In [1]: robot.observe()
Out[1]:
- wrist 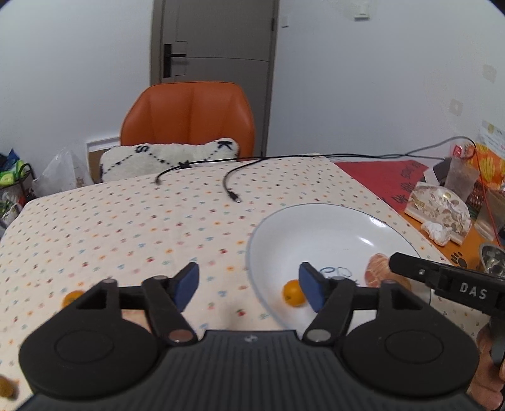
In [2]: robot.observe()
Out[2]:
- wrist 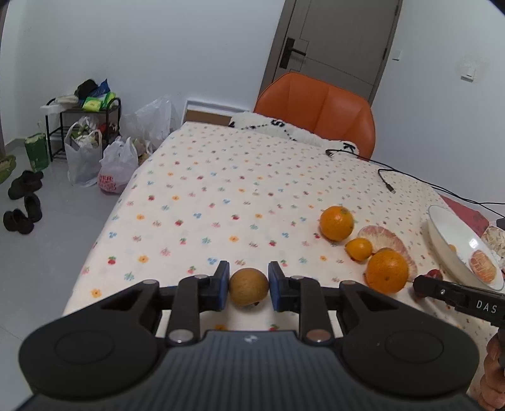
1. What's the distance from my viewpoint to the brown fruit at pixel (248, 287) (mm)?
134 mm
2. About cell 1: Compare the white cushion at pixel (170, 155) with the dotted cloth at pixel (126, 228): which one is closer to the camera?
the dotted cloth
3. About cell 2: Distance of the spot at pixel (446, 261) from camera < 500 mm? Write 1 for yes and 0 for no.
1
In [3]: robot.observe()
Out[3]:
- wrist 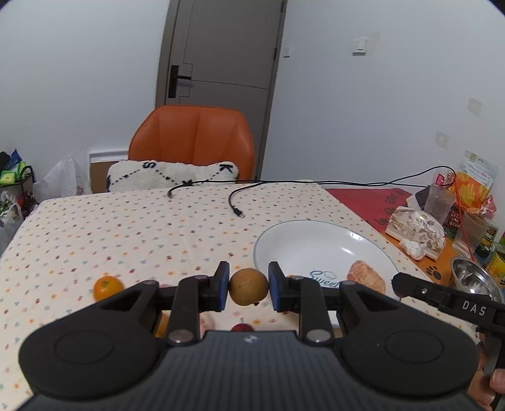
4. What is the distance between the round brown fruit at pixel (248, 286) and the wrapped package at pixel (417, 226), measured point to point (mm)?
439 mm
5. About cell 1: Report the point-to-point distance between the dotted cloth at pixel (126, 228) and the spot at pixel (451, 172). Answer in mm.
619 mm
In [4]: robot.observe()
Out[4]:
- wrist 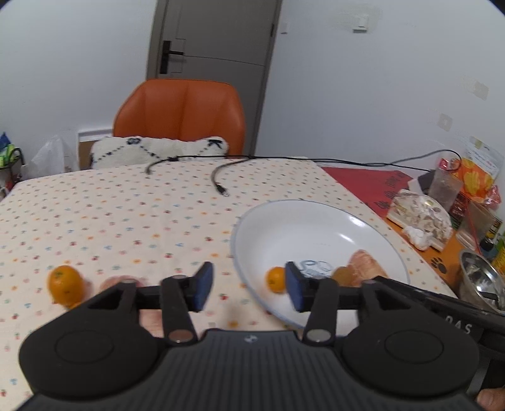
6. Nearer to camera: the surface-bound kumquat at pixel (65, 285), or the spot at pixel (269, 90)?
the surface-bound kumquat at pixel (65, 285)
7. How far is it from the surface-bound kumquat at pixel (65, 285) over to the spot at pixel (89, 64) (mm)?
1598 mm
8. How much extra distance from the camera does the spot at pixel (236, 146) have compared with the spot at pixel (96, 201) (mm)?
444 mm
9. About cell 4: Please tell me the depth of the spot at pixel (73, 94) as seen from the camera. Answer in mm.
1075 mm
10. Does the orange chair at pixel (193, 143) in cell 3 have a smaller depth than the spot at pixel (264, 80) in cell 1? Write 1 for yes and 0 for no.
1
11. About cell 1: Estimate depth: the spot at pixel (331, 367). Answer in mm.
46 mm
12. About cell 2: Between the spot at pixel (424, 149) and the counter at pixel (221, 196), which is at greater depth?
the spot at pixel (424, 149)
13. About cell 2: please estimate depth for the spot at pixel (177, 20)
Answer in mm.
1137 mm
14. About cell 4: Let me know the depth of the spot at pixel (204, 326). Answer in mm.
186 mm
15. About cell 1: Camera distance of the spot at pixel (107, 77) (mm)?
1131 mm
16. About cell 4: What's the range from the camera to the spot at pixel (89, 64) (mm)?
1022 mm
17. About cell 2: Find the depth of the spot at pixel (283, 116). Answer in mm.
852 mm
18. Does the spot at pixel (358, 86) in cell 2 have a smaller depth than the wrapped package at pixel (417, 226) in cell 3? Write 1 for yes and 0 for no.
0
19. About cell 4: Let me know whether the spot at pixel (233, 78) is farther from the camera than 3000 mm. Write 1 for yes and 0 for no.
0
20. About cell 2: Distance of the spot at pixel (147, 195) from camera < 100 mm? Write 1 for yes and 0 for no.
0
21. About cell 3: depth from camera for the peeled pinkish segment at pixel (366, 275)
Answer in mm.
274 mm
